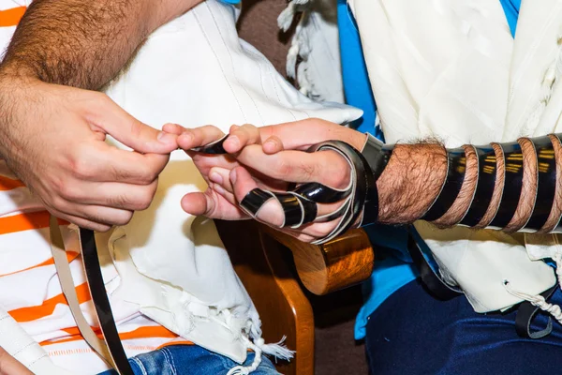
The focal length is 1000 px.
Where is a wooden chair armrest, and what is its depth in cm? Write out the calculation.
Pixel: (330, 260)
Edges: (259, 230), (372, 266)
Size in pixels = sqrt((372 - 259)^2 + (266 - 230)^2) = 119 px
Real size: about 10.5 cm
Distance from the camera = focal length * real size / size in pixels = 1000 * 10.5 / 119 = 88.2 cm
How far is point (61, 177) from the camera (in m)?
0.75
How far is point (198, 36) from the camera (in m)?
0.88
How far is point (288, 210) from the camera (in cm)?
75.7
